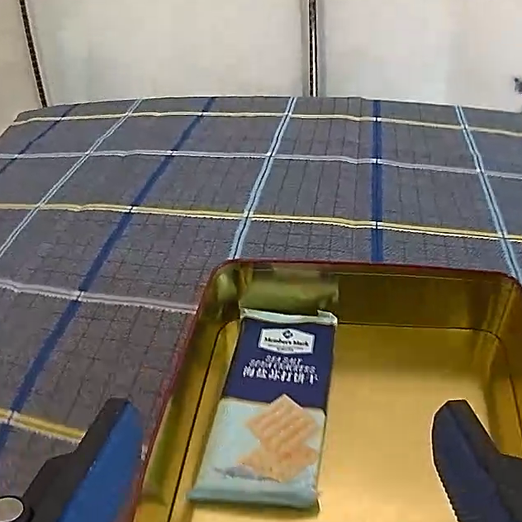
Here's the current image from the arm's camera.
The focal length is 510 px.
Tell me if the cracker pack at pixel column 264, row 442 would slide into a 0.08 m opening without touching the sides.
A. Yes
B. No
A
